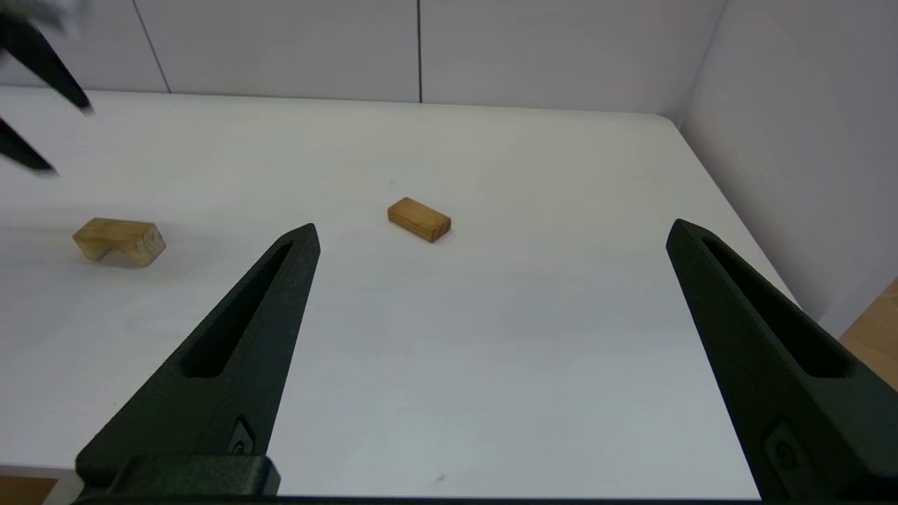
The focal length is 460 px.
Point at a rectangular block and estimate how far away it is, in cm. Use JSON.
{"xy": [410, 212], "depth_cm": 44.3}
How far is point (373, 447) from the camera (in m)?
0.285
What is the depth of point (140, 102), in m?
0.676
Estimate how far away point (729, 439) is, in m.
0.290
